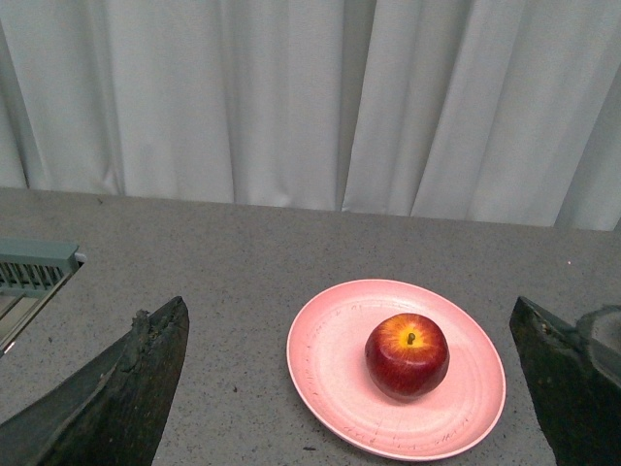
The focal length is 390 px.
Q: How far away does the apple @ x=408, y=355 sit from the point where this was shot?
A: Roughly 35.4 centimeters
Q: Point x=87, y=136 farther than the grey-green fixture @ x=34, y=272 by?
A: Roughly 9.4 centimeters
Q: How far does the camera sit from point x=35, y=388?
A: Roughly 38.7 centimeters
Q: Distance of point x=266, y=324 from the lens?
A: Roughly 47.3 centimeters
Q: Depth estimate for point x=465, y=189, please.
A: Roughly 67.5 centimeters
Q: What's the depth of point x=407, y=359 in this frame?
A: Roughly 35.1 centimeters
